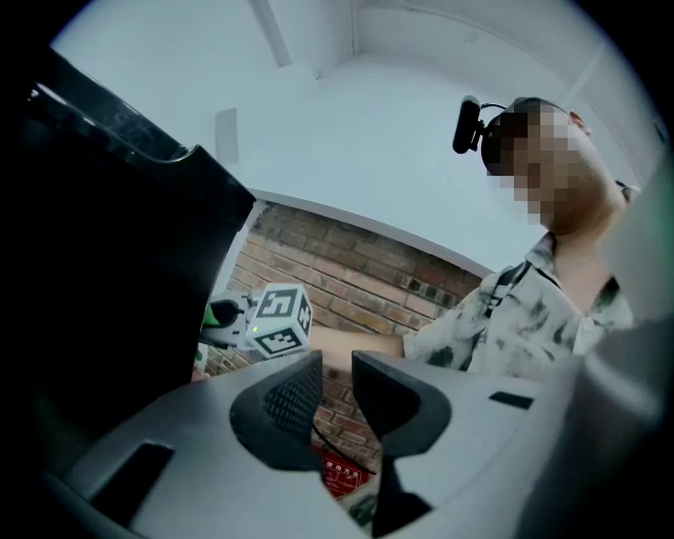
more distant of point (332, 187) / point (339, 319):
point (339, 319)
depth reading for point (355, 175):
430 millimetres
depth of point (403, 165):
374 millimetres
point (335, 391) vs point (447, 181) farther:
point (335, 391)
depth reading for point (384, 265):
567 millimetres
